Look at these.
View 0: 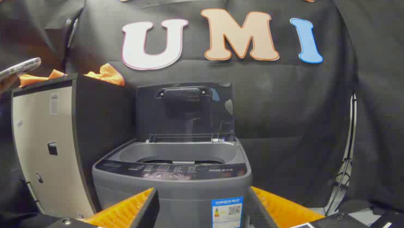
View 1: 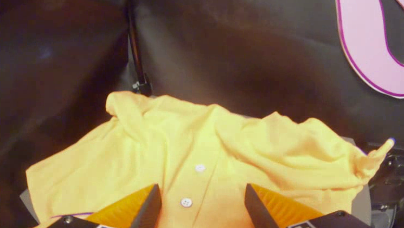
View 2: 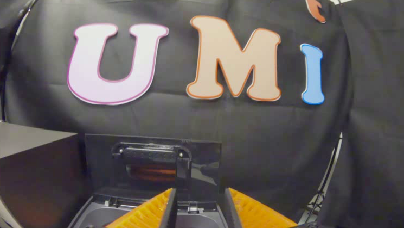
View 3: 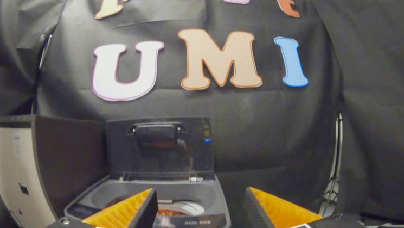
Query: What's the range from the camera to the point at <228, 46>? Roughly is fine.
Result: 0.70 meters
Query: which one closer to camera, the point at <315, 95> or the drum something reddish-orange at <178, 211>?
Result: the drum something reddish-orange at <178, 211>
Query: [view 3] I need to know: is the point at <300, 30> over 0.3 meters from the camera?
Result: yep
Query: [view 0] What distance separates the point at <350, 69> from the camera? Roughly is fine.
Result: 0.70 meters
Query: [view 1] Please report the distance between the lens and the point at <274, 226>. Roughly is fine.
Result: 0.07 meters
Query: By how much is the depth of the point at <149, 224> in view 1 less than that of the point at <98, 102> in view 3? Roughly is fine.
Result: 0.50 meters
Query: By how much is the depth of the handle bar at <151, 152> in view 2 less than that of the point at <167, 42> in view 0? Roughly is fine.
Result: 0.28 meters
